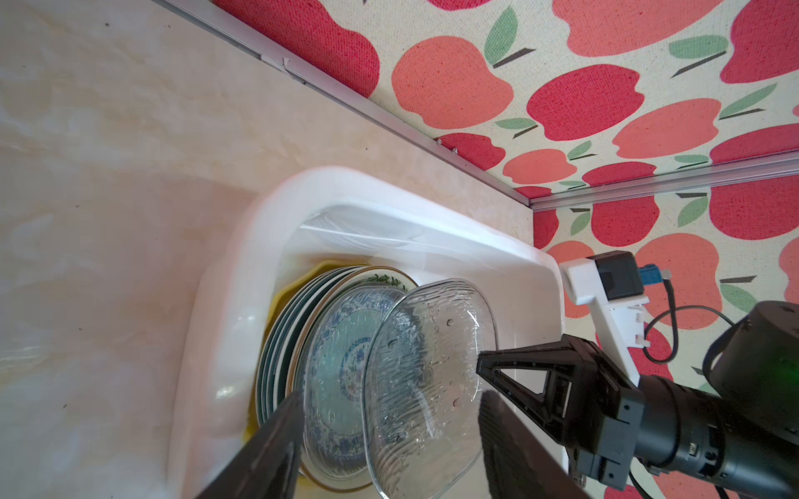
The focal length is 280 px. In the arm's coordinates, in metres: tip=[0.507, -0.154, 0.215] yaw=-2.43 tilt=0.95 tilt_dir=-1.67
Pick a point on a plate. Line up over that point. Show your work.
Plate: at (345, 328)
Where the gripper would land: (227, 332)
Gap right in the image ~ 0.082 m
Gap up in the image ~ 0.000 m
Image right, in the arm's axes = (cos(yaw), sin(yaw)) = (cos(-2.43), sin(-2.43)) = (-0.757, -0.653)
Image up, in the arm's axes = (-sin(yaw), cos(yaw)) = (0.653, -0.757)
Move = gap right * image right + gap up * image up = 0.082 * (-0.757, -0.653) + 0.000 * (0.653, -0.757) = (-0.062, -0.054) m
New position = tip + move = (0.507, -0.154) + (-0.062, -0.054) = (0.445, -0.208) m
Distance to move = sqrt((-0.062)**2 + (-0.054)**2) = 0.082 m
Lined up before the move (within 0.02 m)? 0.082 >= 0.02, so no
